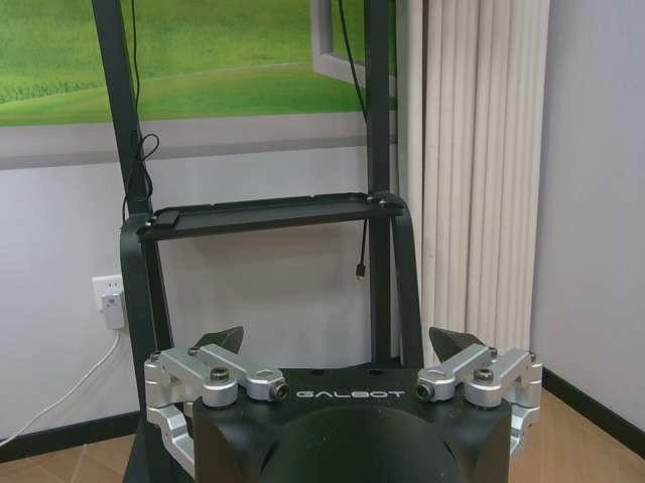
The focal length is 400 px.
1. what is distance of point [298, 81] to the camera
I'd say 93.2 cm.
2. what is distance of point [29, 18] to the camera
I'd say 76.4 cm.
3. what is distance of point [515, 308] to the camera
I'd say 109.3 cm.
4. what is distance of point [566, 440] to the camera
I'd say 94.0 cm.
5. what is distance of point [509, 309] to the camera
I'd say 108.8 cm.
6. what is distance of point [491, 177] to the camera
I'd say 97.3 cm.
